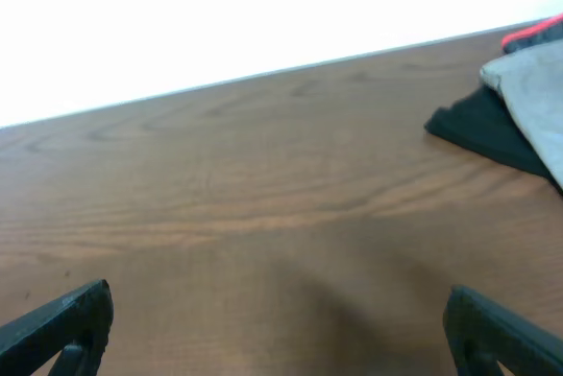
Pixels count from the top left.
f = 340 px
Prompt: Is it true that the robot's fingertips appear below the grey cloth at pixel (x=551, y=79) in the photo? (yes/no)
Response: yes

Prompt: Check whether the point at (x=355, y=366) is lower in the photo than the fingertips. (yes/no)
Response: yes

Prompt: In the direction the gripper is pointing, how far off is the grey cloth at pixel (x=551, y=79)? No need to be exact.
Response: roughly 12in

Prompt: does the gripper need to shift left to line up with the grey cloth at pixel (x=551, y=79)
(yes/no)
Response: no

